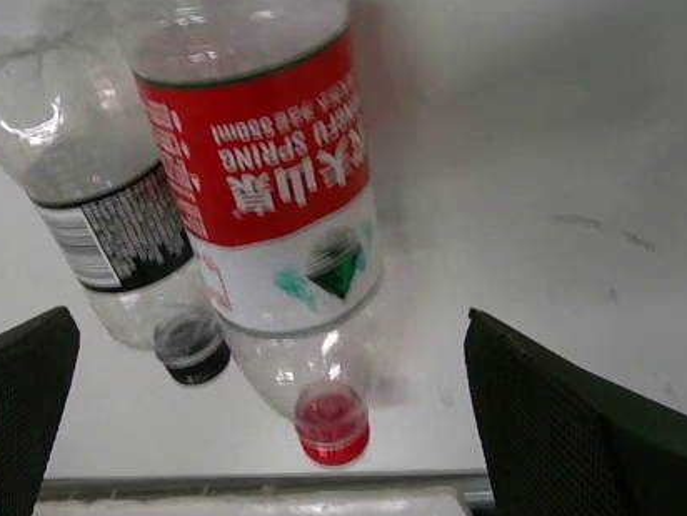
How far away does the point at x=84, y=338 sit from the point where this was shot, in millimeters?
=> about 356 millimeters
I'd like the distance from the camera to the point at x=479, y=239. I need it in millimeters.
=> about 247 millimeters
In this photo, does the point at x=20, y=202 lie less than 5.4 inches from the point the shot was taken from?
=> no
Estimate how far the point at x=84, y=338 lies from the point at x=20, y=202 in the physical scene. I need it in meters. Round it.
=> about 0.09 meters
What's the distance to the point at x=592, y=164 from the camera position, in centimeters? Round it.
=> about 22 centimeters
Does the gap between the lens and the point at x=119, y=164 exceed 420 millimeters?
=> no
